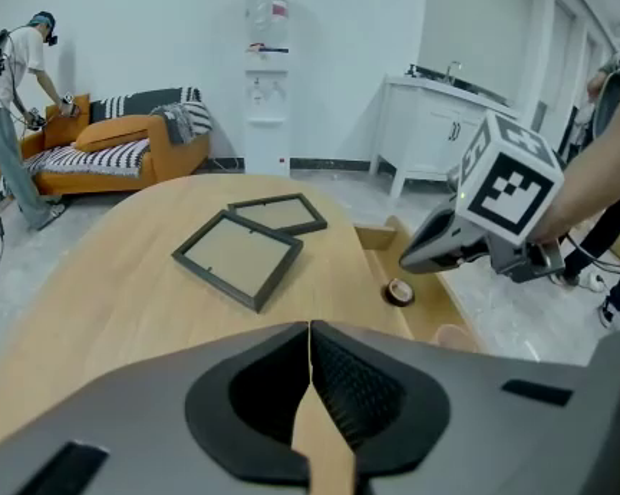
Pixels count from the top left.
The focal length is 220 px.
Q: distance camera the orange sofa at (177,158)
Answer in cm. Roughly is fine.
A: 99 cm
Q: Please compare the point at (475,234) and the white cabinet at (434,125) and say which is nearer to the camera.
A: The point at (475,234)
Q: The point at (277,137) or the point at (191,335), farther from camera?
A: The point at (277,137)
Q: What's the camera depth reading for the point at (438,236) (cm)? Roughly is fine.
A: 21 cm
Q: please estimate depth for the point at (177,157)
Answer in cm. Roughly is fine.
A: 99 cm
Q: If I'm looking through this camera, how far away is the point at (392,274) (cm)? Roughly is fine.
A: 46 cm
